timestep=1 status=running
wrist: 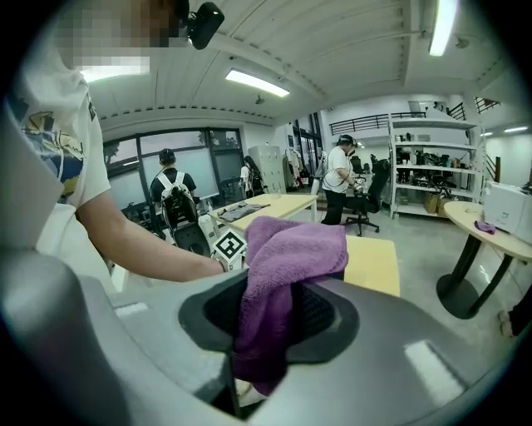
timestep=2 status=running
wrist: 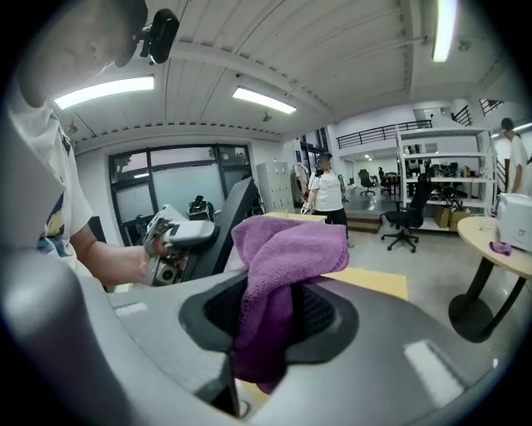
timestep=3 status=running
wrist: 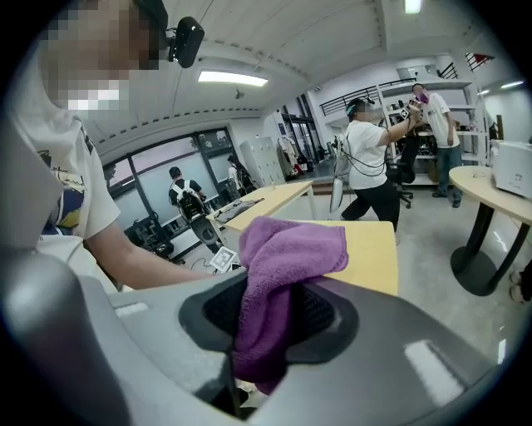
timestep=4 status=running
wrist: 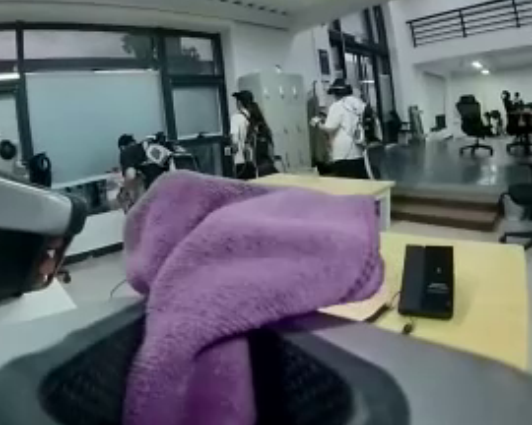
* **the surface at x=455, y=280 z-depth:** 0.75 metres.
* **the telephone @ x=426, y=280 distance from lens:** 0.66 metres.
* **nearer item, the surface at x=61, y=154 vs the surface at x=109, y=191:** The surface at x=61, y=154.
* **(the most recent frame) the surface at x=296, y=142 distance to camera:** 3.94 metres.
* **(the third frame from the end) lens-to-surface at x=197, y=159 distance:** 2.70 metres.
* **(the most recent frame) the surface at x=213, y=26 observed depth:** 3.36 metres.
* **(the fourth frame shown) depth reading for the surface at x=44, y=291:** 0.69 metres.
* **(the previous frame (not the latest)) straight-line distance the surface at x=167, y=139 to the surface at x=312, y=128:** 6.85 metres.
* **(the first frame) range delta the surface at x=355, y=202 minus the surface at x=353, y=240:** 1.09 metres.
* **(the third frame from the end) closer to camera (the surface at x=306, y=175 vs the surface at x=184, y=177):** The surface at x=184, y=177.
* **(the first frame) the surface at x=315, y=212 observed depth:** 1.43 metres.
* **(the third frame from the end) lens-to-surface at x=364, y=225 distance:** 2.28 metres.
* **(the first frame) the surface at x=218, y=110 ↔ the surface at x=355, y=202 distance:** 3.44 metres.
